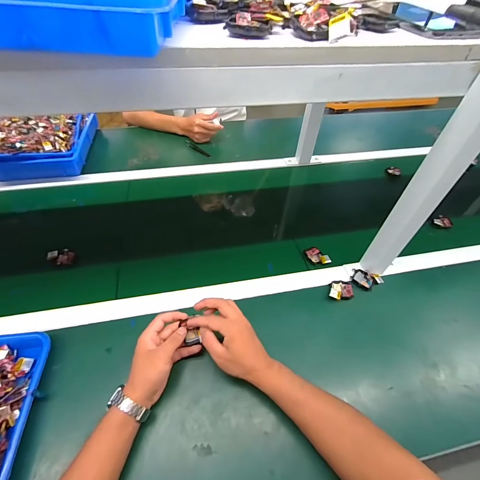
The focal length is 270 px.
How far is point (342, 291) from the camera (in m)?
0.552
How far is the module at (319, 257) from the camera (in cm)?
61.7
